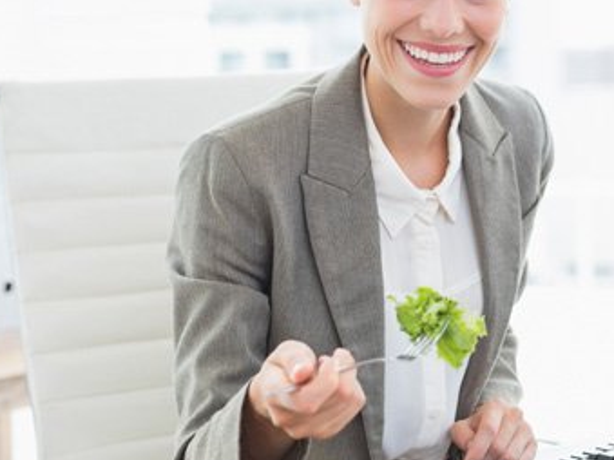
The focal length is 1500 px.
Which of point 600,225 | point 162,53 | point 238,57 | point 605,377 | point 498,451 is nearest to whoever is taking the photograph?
point 498,451

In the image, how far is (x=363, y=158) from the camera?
1.76 metres

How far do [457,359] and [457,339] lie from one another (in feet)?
0.06

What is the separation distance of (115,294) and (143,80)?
310 mm

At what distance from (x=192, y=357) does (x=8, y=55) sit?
1805mm

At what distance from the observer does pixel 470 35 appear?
1732mm

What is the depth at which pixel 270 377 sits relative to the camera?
1350mm

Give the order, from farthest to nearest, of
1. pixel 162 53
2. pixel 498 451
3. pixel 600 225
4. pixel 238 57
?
pixel 600 225 → pixel 238 57 → pixel 162 53 → pixel 498 451

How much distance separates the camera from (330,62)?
5322mm

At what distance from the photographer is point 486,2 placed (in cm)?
173

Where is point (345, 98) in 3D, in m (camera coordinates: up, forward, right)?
(0.16, 1.80, 0.05)

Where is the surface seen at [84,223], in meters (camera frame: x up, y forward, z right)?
(0.01, 2.15, -0.31)

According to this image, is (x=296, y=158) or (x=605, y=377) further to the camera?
(x=605, y=377)

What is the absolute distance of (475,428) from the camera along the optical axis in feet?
5.67

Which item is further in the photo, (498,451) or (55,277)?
(55,277)

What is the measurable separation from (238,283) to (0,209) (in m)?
1.50

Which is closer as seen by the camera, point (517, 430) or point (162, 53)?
point (517, 430)

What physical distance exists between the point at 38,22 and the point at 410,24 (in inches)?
71.1

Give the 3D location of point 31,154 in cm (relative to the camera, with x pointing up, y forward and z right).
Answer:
(10, 212, -38)

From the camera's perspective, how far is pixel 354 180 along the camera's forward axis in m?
1.74

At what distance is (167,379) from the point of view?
2.19 metres

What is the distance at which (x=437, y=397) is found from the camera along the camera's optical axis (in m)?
1.83

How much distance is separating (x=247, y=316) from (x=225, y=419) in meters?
0.18
